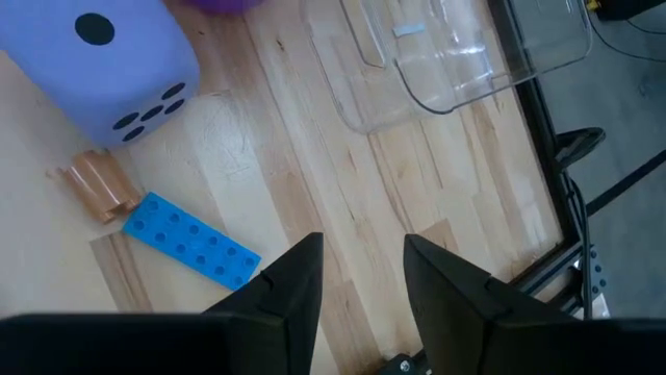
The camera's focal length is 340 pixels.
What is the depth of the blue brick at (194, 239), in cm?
24.2
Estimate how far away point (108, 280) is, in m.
0.234
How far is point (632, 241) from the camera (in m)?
2.107
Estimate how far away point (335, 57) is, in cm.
32.9
